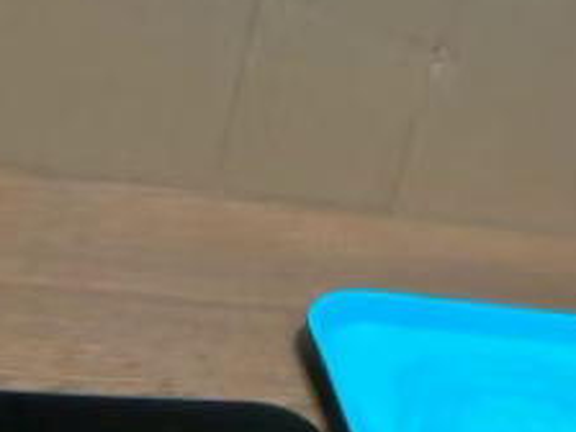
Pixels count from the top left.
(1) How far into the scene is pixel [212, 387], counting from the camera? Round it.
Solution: Approximately 0.41 m.
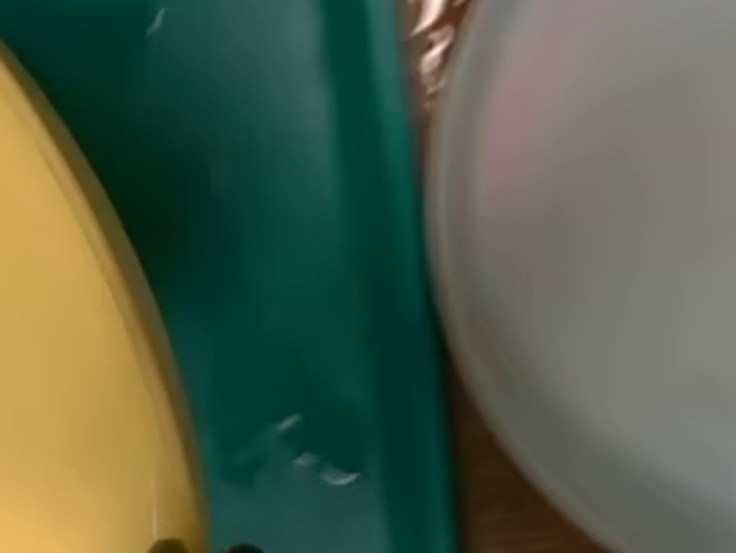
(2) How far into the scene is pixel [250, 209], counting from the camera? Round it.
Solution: Approximately 0.21 m.
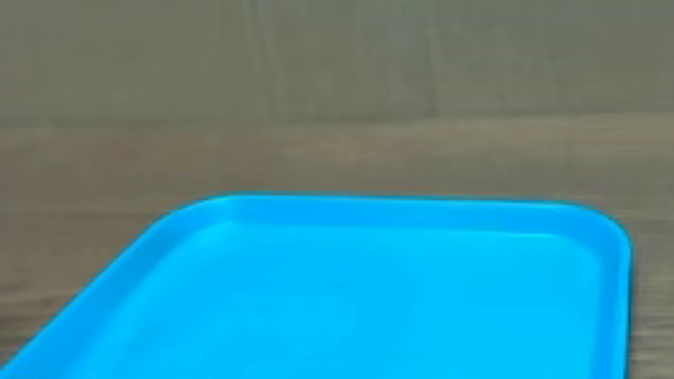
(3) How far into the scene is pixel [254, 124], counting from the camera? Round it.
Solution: Approximately 0.70 m.
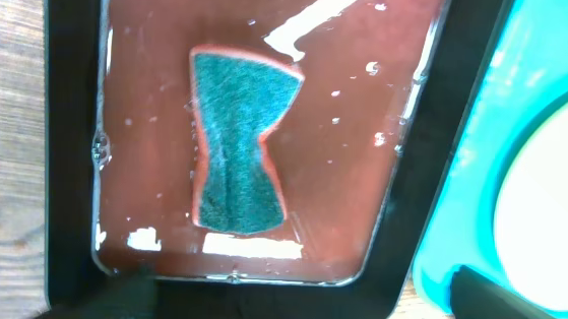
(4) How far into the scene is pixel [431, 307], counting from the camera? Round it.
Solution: Approximately 0.26 m.
